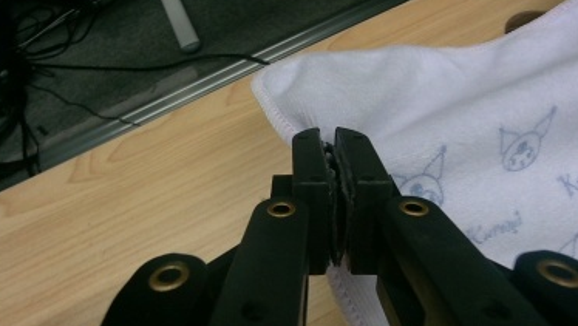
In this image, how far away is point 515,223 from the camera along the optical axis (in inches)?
6.50

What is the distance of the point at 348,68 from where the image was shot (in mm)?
166

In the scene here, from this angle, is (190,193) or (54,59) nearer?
(190,193)

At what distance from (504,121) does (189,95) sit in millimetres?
1095

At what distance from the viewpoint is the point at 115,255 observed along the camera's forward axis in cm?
21.1

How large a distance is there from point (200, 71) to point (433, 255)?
122.3 centimetres

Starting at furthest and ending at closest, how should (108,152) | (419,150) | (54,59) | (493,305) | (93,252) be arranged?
(54,59), (108,152), (93,252), (419,150), (493,305)

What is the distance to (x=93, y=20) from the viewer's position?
1.390m

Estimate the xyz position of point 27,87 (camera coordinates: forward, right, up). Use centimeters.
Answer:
(124.2, -94.0, 27.3)

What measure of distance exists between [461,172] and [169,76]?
1190mm

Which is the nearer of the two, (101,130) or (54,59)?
(101,130)

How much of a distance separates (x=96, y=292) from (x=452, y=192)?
0.207 metres

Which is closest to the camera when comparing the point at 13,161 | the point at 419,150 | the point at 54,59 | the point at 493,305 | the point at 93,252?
the point at 493,305

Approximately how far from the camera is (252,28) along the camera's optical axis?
49.71 inches

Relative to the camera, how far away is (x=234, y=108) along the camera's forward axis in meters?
0.251

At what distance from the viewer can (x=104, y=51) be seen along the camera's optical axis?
129.6 centimetres

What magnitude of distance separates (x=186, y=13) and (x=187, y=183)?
126.2 cm

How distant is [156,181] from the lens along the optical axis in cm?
23.1

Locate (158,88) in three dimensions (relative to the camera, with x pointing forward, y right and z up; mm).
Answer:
(1171, -447, 255)

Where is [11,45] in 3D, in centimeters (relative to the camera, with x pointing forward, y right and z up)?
(127.0, -101.4, 43.1)

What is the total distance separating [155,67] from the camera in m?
1.221

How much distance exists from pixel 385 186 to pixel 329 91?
0.090 meters

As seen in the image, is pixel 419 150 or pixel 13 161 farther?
pixel 13 161
